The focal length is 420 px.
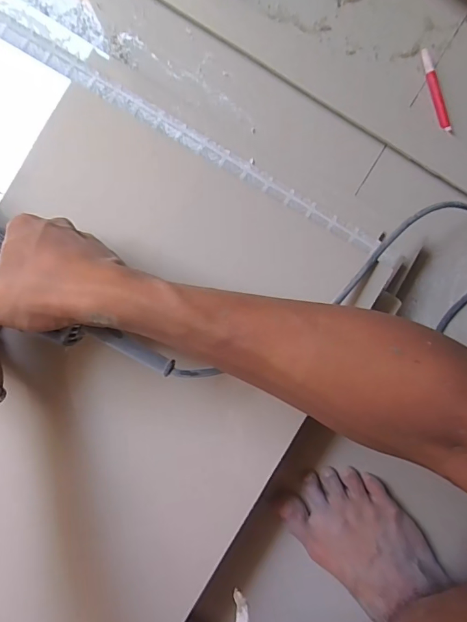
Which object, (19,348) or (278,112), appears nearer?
(19,348)

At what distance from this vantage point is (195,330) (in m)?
0.24

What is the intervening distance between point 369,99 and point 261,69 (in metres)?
0.12

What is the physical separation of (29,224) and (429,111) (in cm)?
42.4

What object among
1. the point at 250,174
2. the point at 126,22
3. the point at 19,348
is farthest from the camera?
the point at 126,22

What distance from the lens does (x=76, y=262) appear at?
251 millimetres

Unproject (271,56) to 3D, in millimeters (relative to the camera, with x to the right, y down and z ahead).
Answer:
(41, -278, 457)

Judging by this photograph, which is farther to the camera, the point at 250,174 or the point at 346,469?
the point at 346,469

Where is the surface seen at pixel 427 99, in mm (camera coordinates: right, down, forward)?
(211, -230, 454)

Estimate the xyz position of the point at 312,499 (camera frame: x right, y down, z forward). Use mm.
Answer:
(85, 204, 447)

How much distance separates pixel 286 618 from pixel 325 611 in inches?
1.75

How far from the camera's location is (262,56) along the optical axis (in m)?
0.46

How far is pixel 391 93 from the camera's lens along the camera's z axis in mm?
461

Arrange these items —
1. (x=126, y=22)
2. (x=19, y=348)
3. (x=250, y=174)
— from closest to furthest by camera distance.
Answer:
(x=19, y=348), (x=250, y=174), (x=126, y=22)

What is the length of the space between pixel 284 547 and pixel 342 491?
88mm

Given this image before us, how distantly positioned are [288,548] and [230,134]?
0.45 metres

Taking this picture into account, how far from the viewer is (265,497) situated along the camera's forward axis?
0.46 metres

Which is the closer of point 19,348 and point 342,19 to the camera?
point 19,348

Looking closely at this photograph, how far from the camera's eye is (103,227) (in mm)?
390

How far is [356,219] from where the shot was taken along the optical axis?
0.42m

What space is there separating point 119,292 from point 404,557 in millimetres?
406

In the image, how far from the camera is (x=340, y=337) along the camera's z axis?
0.23 metres

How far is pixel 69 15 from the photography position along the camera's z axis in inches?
17.84
